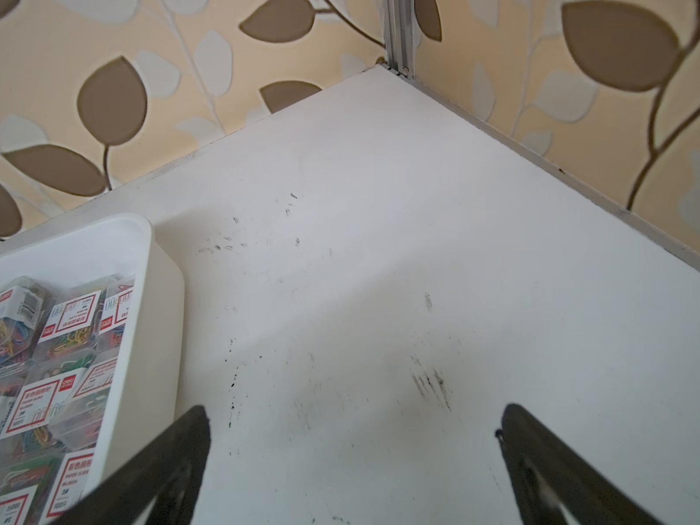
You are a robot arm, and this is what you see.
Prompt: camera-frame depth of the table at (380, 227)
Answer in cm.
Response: 29.2 centimeters

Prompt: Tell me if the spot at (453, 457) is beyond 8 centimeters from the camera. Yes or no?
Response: yes

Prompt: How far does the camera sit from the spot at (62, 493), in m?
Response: 0.188 meters

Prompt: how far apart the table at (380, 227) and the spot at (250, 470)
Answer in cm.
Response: 21.0 centimeters

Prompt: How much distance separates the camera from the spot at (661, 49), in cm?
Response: 22.6 centimeters

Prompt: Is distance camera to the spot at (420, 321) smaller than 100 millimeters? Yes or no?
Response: no

